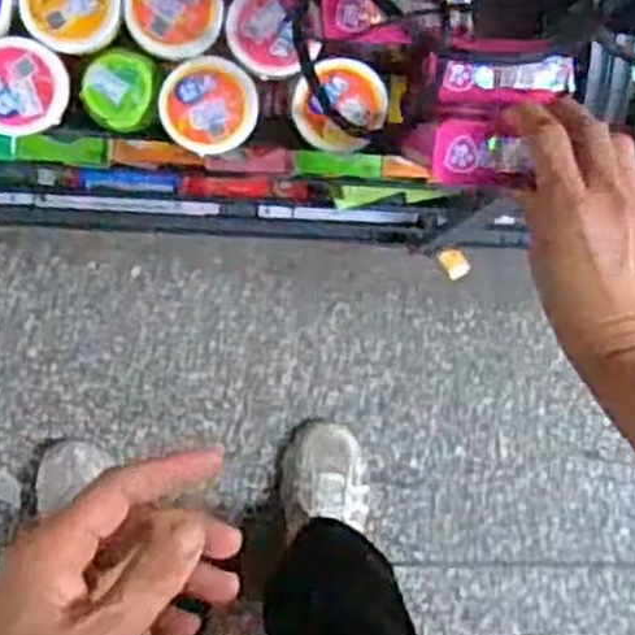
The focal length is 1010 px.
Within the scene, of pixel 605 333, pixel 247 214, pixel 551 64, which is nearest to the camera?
pixel 605 333

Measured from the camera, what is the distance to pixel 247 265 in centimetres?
129.6

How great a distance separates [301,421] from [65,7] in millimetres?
831

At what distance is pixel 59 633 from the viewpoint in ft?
1.234

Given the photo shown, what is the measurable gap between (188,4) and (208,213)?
1.532 feet

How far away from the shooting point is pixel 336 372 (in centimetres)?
131.5

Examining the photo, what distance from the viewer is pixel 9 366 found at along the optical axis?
1.291 meters

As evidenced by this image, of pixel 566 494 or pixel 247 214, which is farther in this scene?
pixel 566 494

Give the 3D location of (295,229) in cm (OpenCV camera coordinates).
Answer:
(-2.1, -9.0, 101.9)

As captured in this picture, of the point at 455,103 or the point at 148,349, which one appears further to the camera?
the point at 148,349

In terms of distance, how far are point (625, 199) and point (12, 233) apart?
945mm

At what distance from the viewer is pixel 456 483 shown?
4.368 feet

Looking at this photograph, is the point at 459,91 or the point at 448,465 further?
the point at 448,465

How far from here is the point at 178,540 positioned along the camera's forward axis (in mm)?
415

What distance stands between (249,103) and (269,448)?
797mm

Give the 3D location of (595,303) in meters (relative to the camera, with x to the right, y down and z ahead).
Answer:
(0.134, -0.007, 0.479)

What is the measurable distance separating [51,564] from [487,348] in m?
0.976

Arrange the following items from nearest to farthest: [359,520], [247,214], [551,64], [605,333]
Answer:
[605,333] < [551,64] < [247,214] < [359,520]

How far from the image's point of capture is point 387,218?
100.6 centimetres

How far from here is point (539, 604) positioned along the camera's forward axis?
53.02 inches

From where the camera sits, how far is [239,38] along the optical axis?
562 millimetres

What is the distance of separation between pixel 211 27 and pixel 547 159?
0.208 meters

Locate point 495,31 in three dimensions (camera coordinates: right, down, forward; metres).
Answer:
(0.101, -0.162, 0.554)
